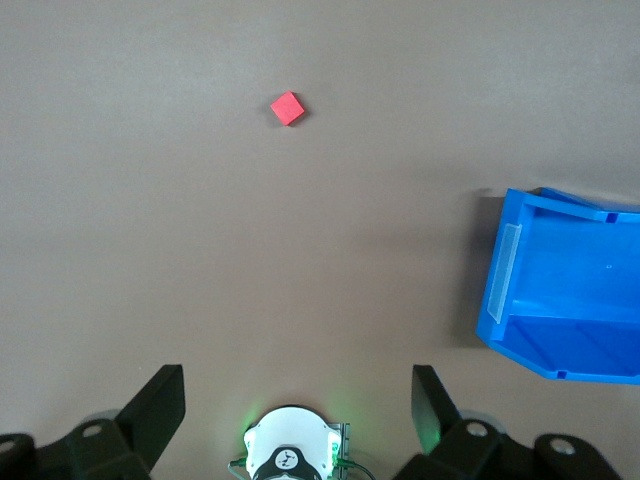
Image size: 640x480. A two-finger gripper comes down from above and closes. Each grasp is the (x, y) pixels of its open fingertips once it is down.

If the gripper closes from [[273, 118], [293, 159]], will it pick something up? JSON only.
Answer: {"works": false, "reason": "finger_hits_object"}

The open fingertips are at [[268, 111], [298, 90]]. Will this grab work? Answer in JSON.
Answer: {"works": true}

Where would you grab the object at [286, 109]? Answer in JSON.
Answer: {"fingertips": [[274, 121], [304, 96]]}

